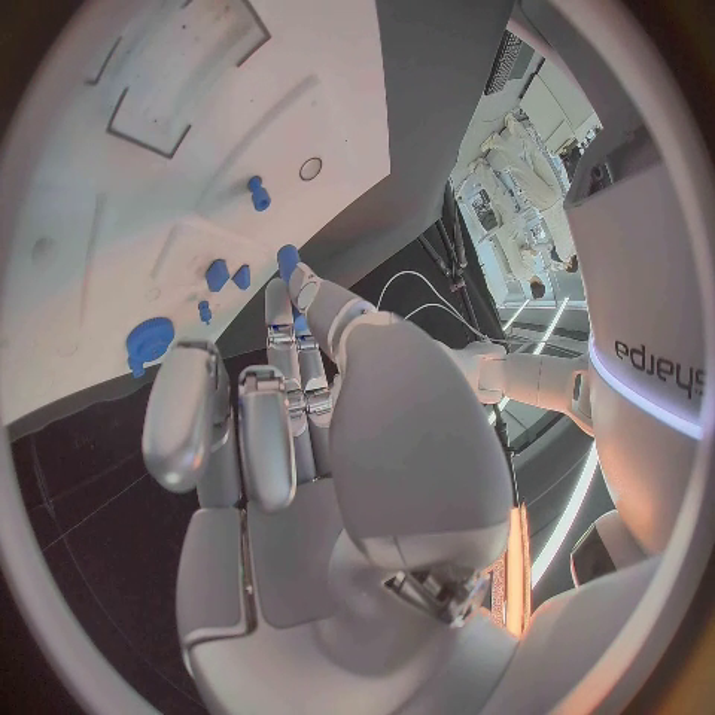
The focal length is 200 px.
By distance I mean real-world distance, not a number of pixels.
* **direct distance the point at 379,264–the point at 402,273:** 9 centimetres
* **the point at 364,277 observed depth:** 66 centimetres
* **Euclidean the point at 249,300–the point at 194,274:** 14 centimetres
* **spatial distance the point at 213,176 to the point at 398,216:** 36 centimetres
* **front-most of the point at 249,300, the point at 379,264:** The point at 249,300
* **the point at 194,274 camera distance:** 16 centimetres
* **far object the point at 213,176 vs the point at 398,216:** The point at 398,216
